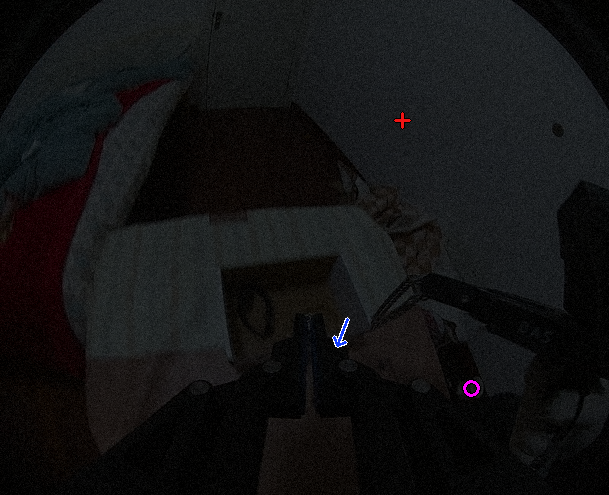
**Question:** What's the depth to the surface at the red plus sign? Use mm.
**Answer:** 894mm

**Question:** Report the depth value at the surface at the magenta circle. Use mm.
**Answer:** 618mm

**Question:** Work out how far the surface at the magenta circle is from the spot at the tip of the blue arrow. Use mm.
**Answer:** 928mm

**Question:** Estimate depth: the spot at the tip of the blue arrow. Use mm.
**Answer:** 97mm

